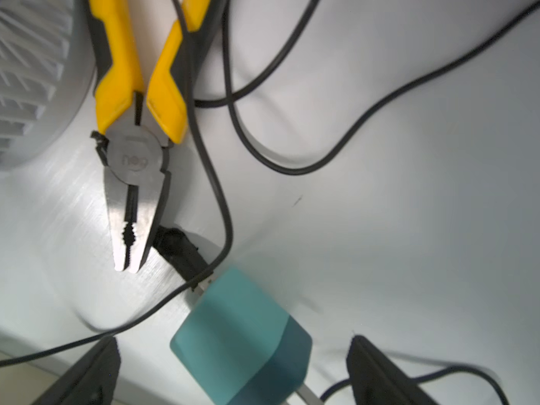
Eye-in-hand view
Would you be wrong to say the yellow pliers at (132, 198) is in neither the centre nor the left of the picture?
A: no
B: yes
B
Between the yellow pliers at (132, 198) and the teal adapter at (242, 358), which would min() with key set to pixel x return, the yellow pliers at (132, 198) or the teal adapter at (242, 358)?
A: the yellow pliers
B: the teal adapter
A
